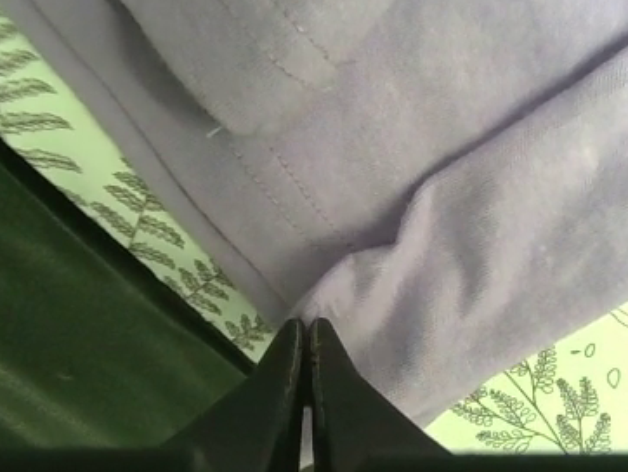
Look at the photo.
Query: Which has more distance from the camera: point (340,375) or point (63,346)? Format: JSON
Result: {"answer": "point (63,346)"}
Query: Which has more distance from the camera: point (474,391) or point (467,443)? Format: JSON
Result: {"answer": "point (467,443)"}
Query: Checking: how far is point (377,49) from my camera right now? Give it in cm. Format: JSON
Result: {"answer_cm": 13.7}
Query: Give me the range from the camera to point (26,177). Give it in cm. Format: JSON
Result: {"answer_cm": 14.7}
